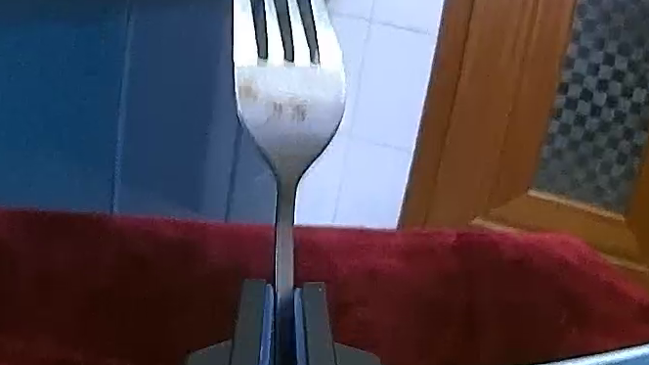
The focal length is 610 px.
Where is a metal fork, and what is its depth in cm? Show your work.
Position in the image: (288, 101)
Opposite edges: (247, 131), (339, 123)
Span in pixels = √((339 - 247)² + (131 - 123)²) = 92 px
Physical span ≈ 1.7 cm
Depth = focal length · physical span / span in pixels = 610 · 1.7 / 92 = 11.3 cm
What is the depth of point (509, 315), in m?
0.347
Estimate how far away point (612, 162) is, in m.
1.296
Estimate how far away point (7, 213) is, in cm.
36.9
